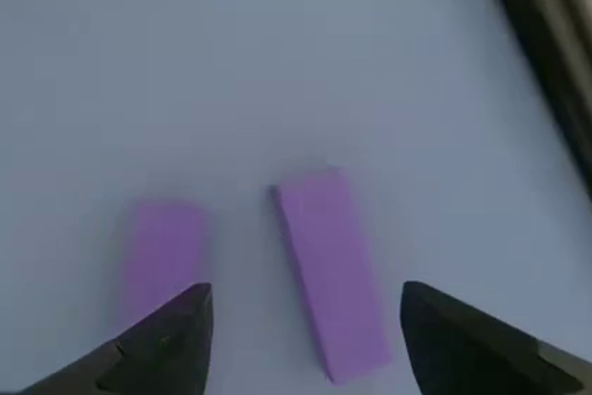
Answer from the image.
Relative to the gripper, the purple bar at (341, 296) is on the right.
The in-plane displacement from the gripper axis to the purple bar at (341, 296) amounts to 2.1cm to the right and 3.4cm down.
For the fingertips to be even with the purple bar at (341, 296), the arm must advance 6.1cm.
